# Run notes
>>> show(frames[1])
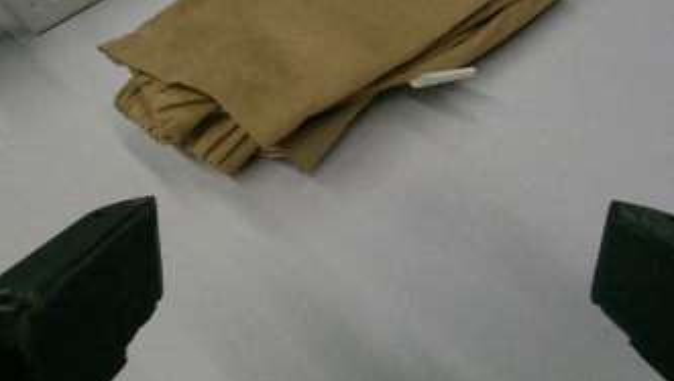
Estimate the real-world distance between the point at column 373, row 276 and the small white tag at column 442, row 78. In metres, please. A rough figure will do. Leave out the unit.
0.09
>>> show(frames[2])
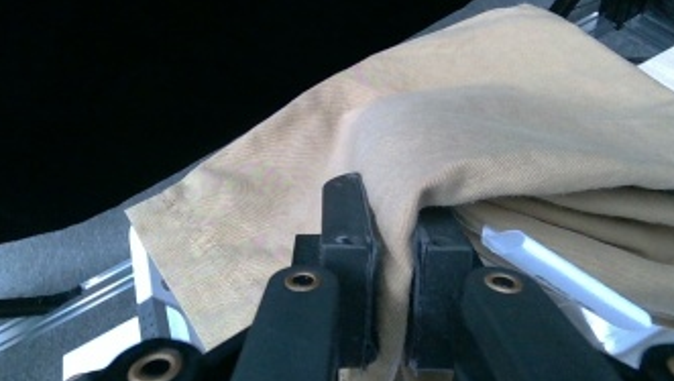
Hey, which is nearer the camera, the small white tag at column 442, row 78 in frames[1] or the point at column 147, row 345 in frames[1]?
point at column 147, row 345 in frames[1]
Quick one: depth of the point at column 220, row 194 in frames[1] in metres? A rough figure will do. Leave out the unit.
0.21
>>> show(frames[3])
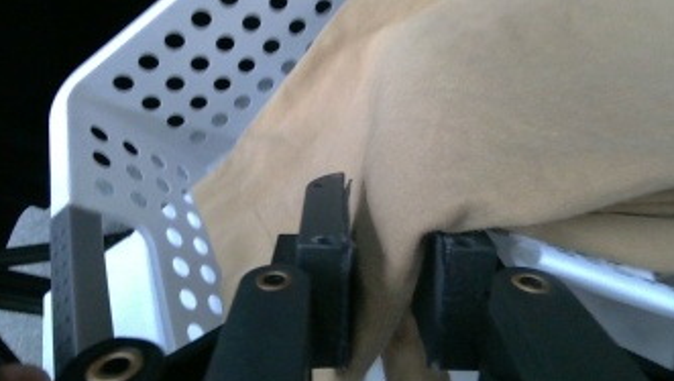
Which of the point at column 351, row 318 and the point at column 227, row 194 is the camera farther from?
point at column 227, row 194
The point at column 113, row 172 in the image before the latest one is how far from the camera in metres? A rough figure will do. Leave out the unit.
1.08
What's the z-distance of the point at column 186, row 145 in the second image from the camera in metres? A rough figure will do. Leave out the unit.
1.09
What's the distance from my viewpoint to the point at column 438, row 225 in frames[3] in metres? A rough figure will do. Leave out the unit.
0.09
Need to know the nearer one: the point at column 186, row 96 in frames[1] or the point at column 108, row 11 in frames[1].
point at column 186, row 96 in frames[1]
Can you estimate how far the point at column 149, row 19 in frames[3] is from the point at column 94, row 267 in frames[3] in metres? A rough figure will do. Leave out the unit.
0.10
